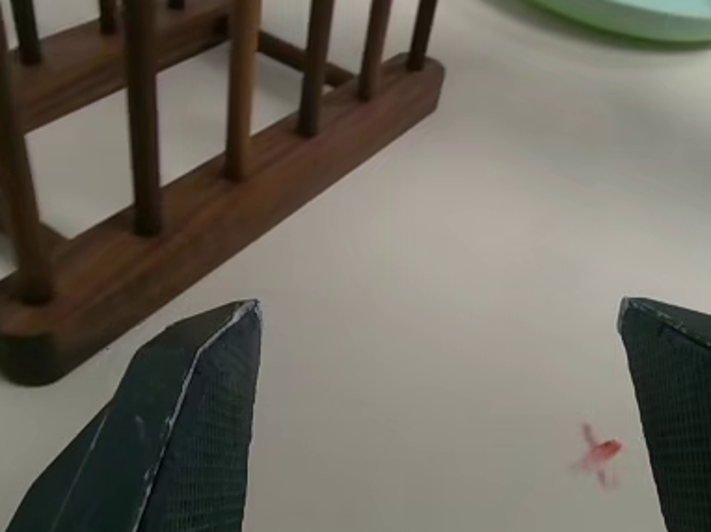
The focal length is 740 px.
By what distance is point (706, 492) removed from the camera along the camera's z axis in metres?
0.08

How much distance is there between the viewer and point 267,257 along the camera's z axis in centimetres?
23.7

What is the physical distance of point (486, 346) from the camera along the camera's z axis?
0.724 ft

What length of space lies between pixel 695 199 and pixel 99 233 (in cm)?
23.0

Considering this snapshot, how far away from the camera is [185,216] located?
22.4 centimetres

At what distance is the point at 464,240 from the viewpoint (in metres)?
0.26

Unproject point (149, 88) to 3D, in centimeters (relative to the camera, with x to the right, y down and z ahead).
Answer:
(-5.2, -4.5, 18.6)

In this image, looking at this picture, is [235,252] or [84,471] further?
[235,252]

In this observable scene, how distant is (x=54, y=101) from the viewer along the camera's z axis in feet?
0.90

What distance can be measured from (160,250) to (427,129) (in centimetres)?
13.9

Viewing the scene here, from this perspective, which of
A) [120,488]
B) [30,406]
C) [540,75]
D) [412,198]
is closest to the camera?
[120,488]

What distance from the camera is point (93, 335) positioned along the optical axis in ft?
0.64

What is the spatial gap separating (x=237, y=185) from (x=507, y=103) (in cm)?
15.1

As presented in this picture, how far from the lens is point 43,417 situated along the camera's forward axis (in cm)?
18.1

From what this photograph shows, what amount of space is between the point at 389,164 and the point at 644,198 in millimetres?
104

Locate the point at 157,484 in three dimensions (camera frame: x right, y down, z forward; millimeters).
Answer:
(-17, 19, 65)

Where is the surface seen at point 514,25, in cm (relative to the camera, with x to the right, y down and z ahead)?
(8.7, -13.2, 39.8)

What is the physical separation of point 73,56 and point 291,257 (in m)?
0.12

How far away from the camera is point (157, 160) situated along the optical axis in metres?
0.20

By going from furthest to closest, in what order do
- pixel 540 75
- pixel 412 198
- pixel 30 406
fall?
pixel 540 75, pixel 412 198, pixel 30 406

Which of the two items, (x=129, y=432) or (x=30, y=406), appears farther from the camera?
(x=30, y=406)

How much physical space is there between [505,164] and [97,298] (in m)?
0.17

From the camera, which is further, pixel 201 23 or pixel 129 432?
pixel 201 23
